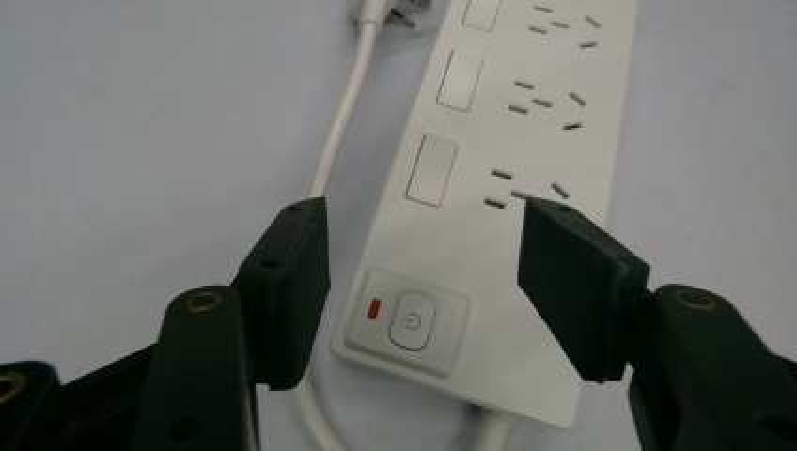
Edge to edge, the power button spans 13 mm.
Checking the small red light against the strip, the farther from the camera turns out to be the strip.
The image puts the power button at a depth of 138 mm.
